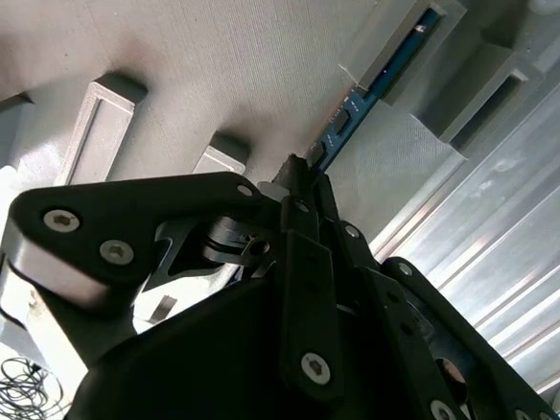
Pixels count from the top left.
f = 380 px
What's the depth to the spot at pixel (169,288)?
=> About 21.3 cm.
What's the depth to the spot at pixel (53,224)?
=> About 7.4 cm.
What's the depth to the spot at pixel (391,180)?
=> About 16.9 cm.
